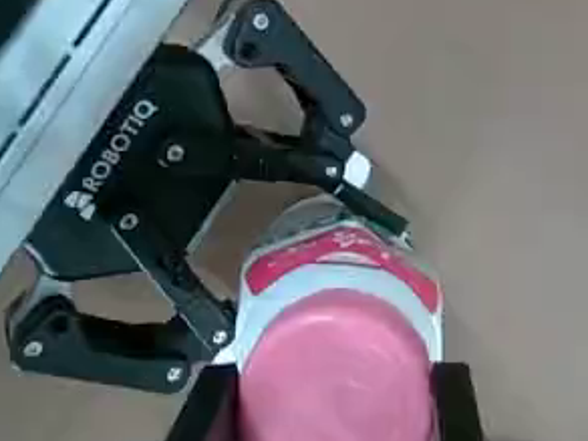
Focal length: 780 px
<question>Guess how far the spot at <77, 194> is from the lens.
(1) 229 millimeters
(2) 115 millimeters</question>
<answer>1</answer>
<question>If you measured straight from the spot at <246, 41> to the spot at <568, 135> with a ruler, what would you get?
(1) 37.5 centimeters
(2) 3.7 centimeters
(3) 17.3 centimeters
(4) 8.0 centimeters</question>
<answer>3</answer>
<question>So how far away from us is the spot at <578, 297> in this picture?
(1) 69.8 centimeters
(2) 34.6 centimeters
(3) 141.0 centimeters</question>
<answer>2</answer>
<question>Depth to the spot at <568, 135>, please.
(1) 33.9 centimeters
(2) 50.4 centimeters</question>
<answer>1</answer>
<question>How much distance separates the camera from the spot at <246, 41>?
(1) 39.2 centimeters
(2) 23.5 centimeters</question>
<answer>2</answer>
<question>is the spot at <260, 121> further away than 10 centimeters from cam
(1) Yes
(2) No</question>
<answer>1</answer>
